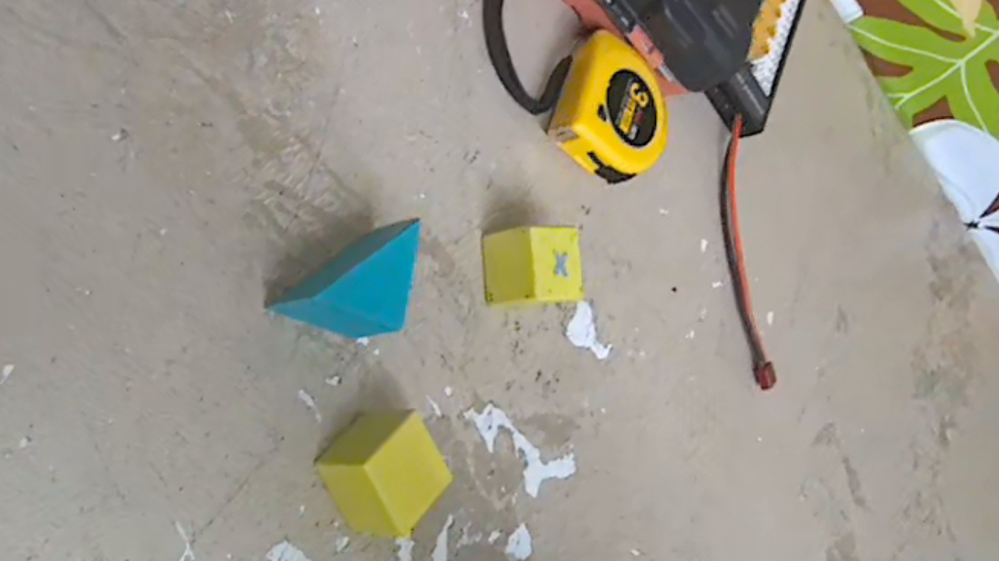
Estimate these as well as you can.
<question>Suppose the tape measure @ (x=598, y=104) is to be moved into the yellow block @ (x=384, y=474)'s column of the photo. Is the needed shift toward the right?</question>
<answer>no</answer>
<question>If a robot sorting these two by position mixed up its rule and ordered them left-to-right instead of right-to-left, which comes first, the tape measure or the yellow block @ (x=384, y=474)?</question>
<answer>the yellow block</answer>
